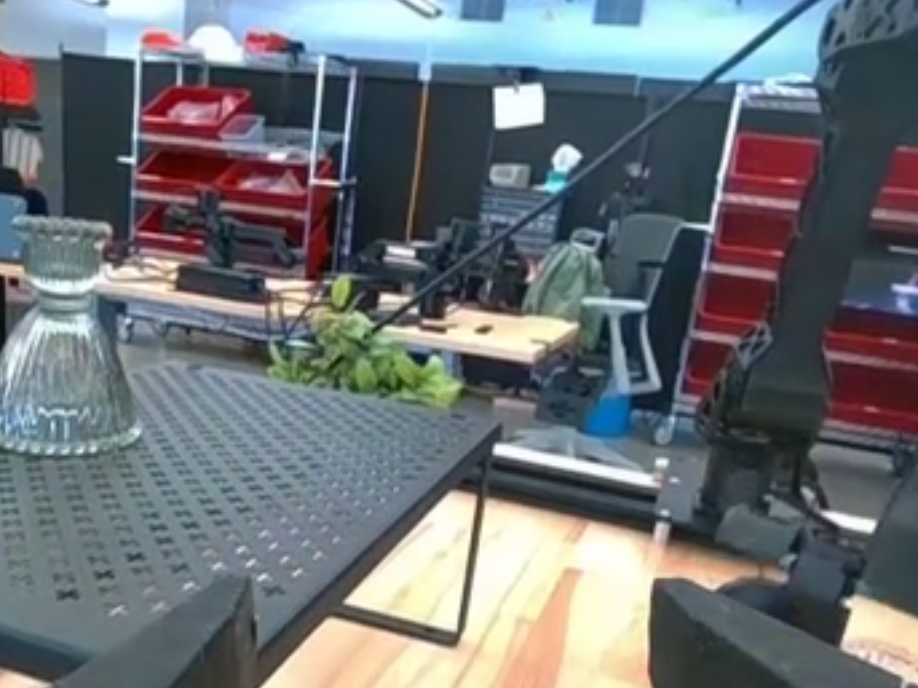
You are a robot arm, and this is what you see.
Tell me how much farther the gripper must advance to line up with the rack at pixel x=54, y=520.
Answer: ~17.2 cm.
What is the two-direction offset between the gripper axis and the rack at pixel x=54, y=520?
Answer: Left 12.0 cm / down 6.0 cm.
